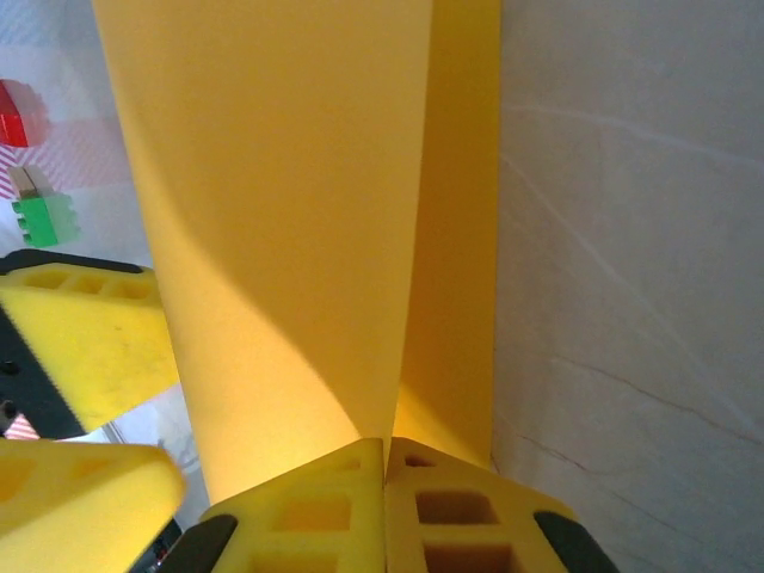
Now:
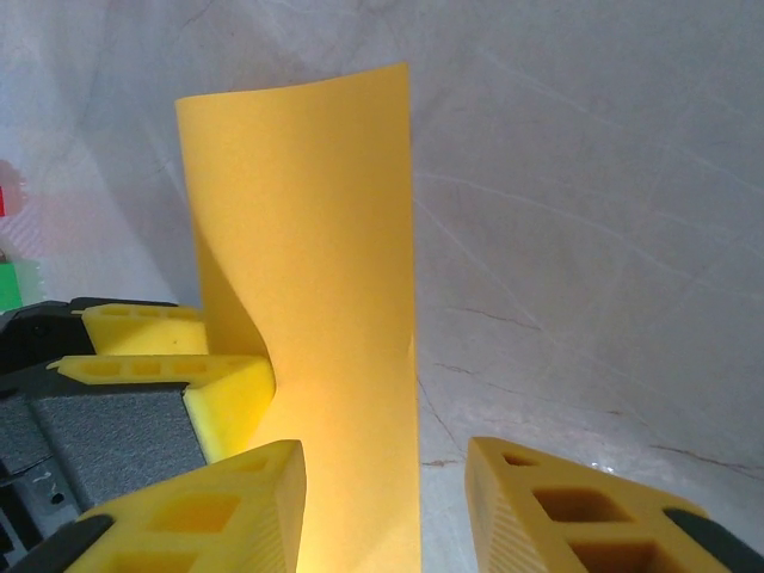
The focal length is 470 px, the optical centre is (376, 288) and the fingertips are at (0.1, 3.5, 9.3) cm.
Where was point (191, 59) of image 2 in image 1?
out of view
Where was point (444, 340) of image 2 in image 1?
[542, 407]
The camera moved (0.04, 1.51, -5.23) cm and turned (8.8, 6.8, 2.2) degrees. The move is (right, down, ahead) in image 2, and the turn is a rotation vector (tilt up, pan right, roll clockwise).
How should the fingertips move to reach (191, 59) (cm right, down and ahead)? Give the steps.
In image 1: out of view, so can't triangulate
Depth ≈ 17.7 cm
Right of the camera = (x - centre x) · depth / focal length = (191 - 376) · 17.7 / 470 = -7.0 cm
Down from the camera = (y - centre y) · depth / focal length = (59 - 288) · 17.7 / 470 = -8.6 cm
Offset = (right, down, depth) - fingertips = (-7.0, -8.6, 17.7) - (0.1, 3.5, 9.3) = (-7.1, -12.1, 8.4) cm
Between the fingers? no
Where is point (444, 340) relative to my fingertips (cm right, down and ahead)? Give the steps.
In image 1: (542, 407)
Lens distortion: small
With the camera's turn undone = (542, 407) rotated by (-8.8, -6.8, -2.2) degrees = (494, 476)
Shift in y = 476 - 340 = 136 px
Pixels from centre = 476 - 288 = 188 px
Depth = (focal length · move down - pixels from centre · move ahead) / shift = (470 · 1.51 - 188 · (-5.23)) / 136 = (709.7 - (-983.24)) / 136 = 1692.94 / 136 = 12.4 cm
Right of the camera = (x - centre x) · depth / focal length = (444 - 376) · 12.4 / 470 = 1.8 cm
Down from the camera = (y - centre y) · depth / focal length = (340 - 288) · 12.4 / 470 = 1.4 cm
Offset = (right, down, depth) - fingertips = (1.8, 1.4, 12.4) - (0.1, 3.5, 9.3) = (1.7, -2.1, 3.1) cm
Between the fingers? no
